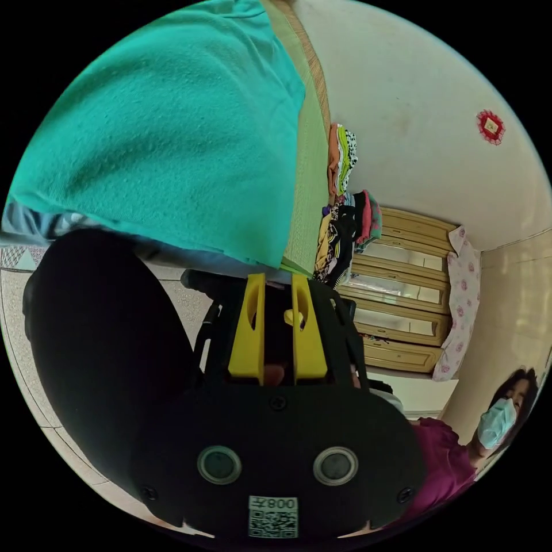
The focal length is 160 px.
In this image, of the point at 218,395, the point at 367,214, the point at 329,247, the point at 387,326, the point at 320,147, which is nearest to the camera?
the point at 218,395

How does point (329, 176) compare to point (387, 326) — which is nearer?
point (329, 176)

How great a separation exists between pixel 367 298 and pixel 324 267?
124.2 cm

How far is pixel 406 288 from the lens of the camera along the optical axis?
156.4cm

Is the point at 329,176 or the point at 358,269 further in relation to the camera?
the point at 358,269

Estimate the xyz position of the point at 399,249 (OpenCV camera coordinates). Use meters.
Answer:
(1.475, -0.371, 1.601)

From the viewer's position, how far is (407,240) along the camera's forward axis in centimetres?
153.9

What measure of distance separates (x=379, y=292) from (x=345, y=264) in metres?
1.143

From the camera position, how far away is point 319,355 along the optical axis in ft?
0.222

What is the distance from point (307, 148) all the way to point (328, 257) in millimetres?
565

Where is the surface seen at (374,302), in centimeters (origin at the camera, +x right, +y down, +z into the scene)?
(115.4, 26.9, 170.1)

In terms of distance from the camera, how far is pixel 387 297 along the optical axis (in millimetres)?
1644

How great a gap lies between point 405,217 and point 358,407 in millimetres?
2317

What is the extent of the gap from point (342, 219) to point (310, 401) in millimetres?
1039

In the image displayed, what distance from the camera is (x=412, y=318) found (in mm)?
1507

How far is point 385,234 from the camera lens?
5.401 ft

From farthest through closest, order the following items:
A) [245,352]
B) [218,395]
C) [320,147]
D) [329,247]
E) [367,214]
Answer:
[367,214], [329,247], [320,147], [245,352], [218,395]

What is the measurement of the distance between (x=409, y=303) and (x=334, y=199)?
5.023 feet

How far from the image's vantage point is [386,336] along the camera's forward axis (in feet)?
5.131

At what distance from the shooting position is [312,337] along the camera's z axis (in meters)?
0.076

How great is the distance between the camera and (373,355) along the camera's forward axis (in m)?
1.612

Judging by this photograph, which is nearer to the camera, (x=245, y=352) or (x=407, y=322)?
(x=245, y=352)

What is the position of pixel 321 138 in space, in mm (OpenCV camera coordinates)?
(219, -697, 597)
